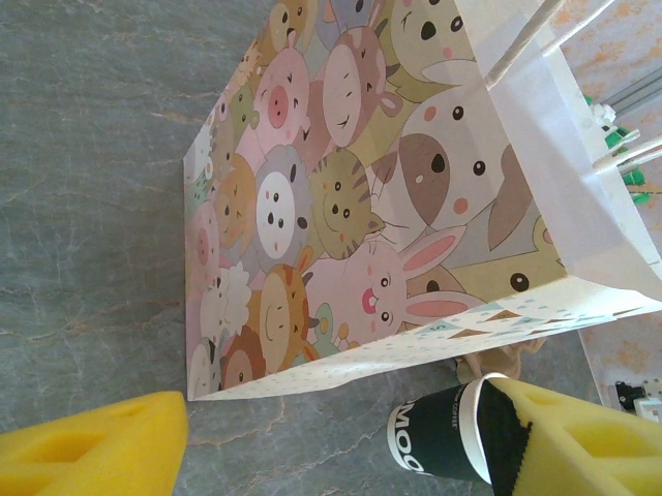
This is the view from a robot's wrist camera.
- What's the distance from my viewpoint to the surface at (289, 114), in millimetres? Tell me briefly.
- The z-distance from the camera to the surface at (289, 114) is 224 millimetres.
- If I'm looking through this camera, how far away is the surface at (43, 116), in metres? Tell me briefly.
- The z-distance from the camera to the surface at (43, 116) is 0.310 metres.
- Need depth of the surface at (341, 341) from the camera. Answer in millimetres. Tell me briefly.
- Along the camera's viewing axis, the surface at (341, 341) is 171 millimetres out.
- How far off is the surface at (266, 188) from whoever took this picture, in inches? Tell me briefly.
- The surface at (266, 188) sits 9.4 inches from the camera.
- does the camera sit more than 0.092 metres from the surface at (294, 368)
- yes
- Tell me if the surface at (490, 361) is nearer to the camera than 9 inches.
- no
